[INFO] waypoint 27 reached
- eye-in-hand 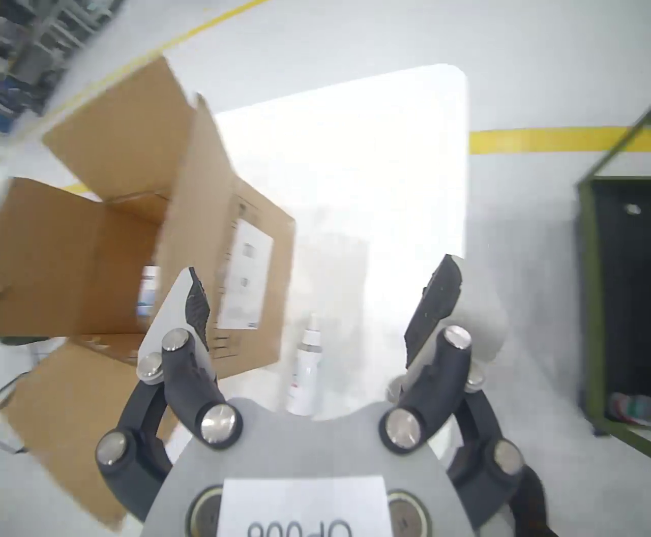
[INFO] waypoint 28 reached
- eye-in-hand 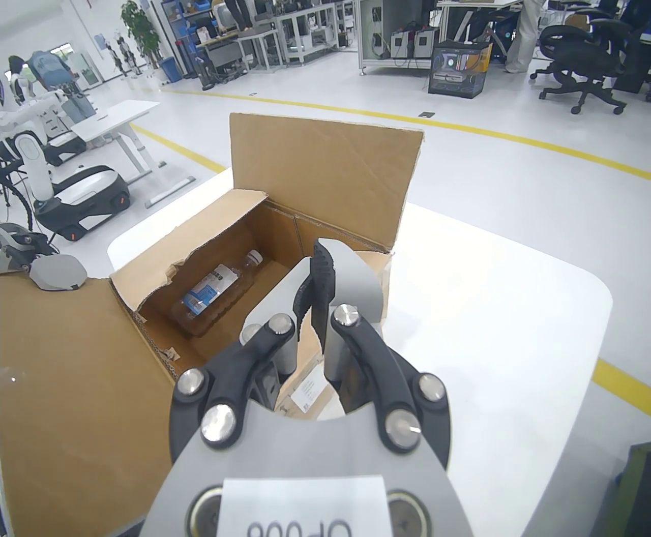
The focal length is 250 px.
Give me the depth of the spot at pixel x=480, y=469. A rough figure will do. 25cm.
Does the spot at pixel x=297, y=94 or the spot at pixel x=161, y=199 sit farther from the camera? The spot at pixel x=297, y=94.
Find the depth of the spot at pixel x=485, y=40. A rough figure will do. 216cm.
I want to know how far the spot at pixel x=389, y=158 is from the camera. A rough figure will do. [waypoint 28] 23cm.
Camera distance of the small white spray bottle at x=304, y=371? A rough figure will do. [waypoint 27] 32cm.
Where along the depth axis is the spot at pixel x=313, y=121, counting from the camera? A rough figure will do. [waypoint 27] 45cm.
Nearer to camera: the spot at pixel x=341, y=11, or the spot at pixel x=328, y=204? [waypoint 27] The spot at pixel x=328, y=204.
